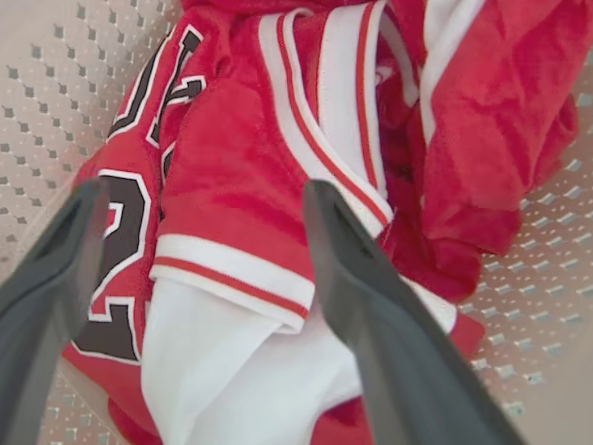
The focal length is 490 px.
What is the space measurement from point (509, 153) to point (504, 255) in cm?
6.7

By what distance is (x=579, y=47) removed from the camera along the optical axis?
16.0 cm

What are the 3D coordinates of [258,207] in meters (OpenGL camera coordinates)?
(-0.012, 0.005, -0.160)

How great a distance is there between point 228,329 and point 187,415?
0.027 m

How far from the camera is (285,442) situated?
0.146 m

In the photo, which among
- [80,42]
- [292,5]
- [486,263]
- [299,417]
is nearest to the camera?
[299,417]

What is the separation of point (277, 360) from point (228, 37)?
12.1 cm

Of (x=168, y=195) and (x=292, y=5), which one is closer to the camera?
(x=168, y=195)

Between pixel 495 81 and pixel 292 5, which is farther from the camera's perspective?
pixel 292 5

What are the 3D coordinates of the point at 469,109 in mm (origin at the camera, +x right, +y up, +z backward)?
(53, 36, -163)

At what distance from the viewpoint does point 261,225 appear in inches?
6.18

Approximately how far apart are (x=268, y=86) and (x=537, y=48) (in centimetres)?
8.4

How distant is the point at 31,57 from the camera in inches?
6.15

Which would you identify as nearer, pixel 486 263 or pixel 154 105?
pixel 154 105

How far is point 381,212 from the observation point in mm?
181

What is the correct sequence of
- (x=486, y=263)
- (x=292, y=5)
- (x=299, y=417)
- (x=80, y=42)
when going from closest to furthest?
(x=299, y=417) → (x=80, y=42) → (x=292, y=5) → (x=486, y=263)

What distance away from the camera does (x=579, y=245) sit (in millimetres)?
198

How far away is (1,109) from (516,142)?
0.580 feet

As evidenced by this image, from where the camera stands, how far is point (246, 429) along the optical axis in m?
0.143

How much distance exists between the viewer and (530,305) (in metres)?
0.199

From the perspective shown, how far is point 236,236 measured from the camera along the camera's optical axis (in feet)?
0.506

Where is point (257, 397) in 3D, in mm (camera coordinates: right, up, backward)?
(-12, -50, -145)

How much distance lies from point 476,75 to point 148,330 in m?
0.130
